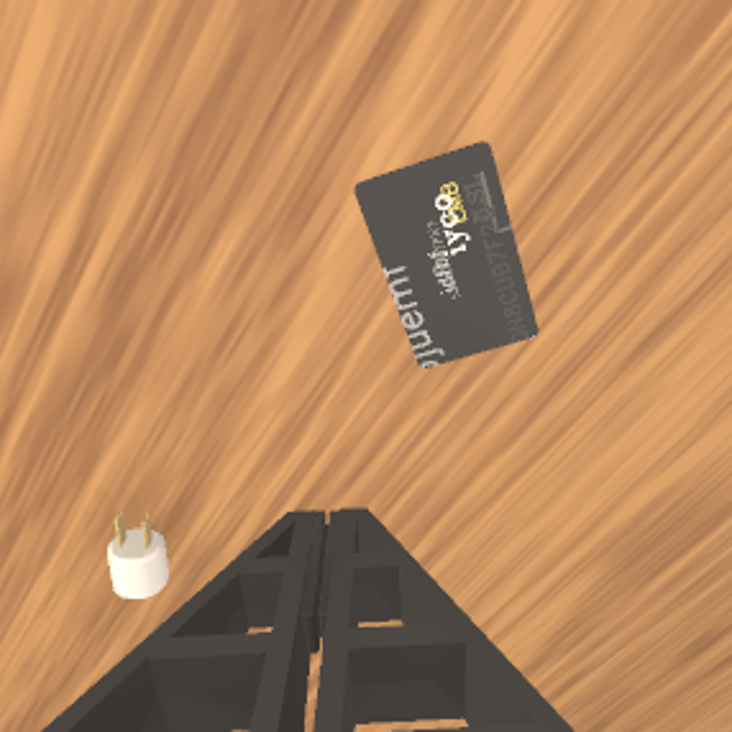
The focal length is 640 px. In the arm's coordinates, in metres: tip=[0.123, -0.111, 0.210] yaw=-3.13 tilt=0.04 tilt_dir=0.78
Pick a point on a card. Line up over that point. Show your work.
Card: at (449, 254)
Going straight down, the gripper lands at: (371, 221)
Offset right in the picture ≈ 0.030 m
Offset up in the picture ≈ -0.015 m
Picture right, in the arm's axes = (cos(yaw), sin(yaw)) = (cos(-3.13), sin(-3.13)) = (-1.000, -0.012)
Picture up, in the arm's axes = (-sin(yaw), cos(yaw)) = (0.012, -1.000)
Move = offset right * picture right + offset up * picture up = 0.030 * (-1.000, -0.012) + (-0.015) * (0.012, -1.000) = (-0.030, 0.015) m
New position = tip + move = (0.123, -0.111) + (-0.030, 0.015) = (0.093, -0.096) m
Length of the move = sqrt((-0.030)^2 + 0.015^2) = 0.034 m
Lined up before moving (within 0.02 m)? 0.034 >= 0.02, so no
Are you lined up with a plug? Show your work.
Plug: at (136, 561)
Going straight down, the gripper lands at: (371, 221)
Offset right in the picture ≈ -0.121 m
Offset up in the picture ≈ -0.157 m
Picture right, in the arm's axes = (cos(yaw), sin(yaw)) = (cos(-3.13), sin(-3.13)) = (-1.000, -0.012)
Picture up, in the arm's axes = (-sin(yaw), cos(yaw)) = (0.012, -1.000)
Move = offset right * picture right + offset up * picture up = -0.121 * (-1.000, -0.012) + (-0.157) * (0.012, -1.000) = (0.119, 0.158) m
New position = tip + move = (0.123, -0.111) + (0.119, 0.158) = (0.242, 0.047) m
Length of the move = sqrt(0.119^2 + 0.158^2) = 0.198 m
Lined up (within 0.02 m)? 0.198 >= 0.02, so no
